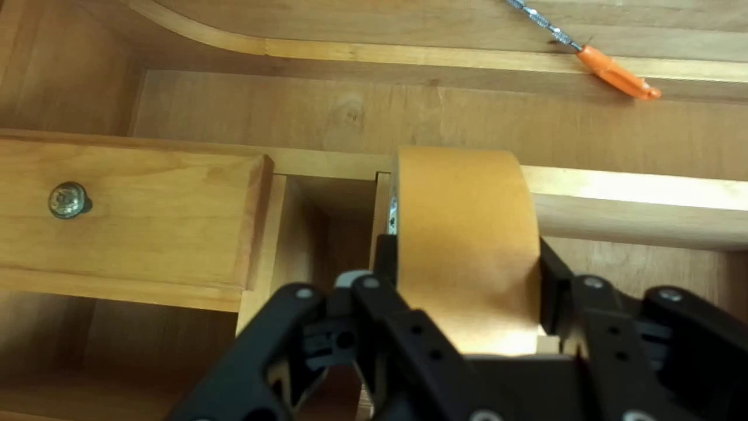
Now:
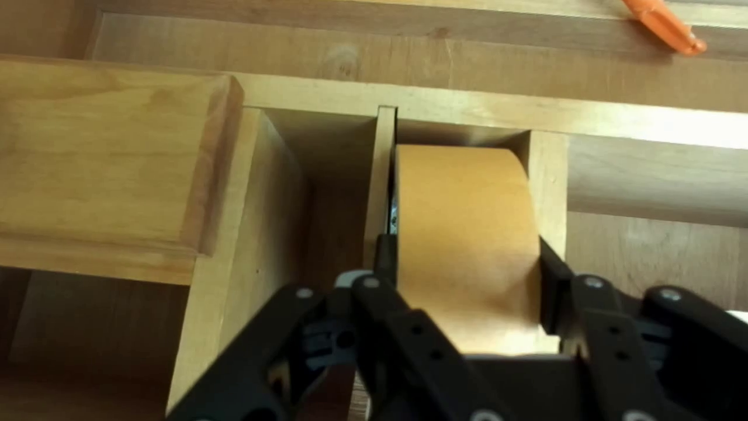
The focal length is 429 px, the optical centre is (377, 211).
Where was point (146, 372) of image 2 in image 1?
[192, 375]
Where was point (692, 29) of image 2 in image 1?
[645, 80]
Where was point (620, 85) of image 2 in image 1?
[589, 125]
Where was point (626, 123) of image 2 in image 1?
[567, 183]
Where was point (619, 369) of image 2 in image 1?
on the gripper
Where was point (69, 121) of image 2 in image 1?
[147, 192]
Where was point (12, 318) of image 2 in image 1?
[82, 331]
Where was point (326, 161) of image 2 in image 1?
[337, 203]
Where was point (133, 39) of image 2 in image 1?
[172, 92]
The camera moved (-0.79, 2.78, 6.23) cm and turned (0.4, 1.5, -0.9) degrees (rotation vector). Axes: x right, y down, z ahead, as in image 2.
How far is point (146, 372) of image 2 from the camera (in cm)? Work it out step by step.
Same point in image 1: (192, 375)
Lens distortion: small
Corrected for the turn = (192, 375) rotated by (-0.4, -1.5, 0.9) degrees = (175, 377)
Disparity in x = 175 - 146 = 29 px
Pixels from centre = 175 - 377 = -202 px
Depth = (focal length * move right - pixels from centre * move ahead) / disparity = (429 * (-0.79) - (-202) * 6.23) / 29 = (-338.91 - (-1258.46)) / 29 = 919.55 / 29 = 31.7 cm
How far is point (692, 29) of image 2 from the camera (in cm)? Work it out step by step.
Same point in image 1: (645, 80)
Lens distortion: small
Corrected for the turn = (645, 80) rotated by (-0.4, -1.5, 0.9) degrees = (631, 89)
Disparity in x = 631 - 692 = -61 px
Pixels from centre = 631 - 377 = 254 px
Depth = (focal length * move right - pixels from centre * move ahead) / disparity = (429 * (-0.79) - 254 * 6.23) / (-61) = (-338.91 - 1582.42) / (-61) = -1921.33 / (-61) = 31.5 cm
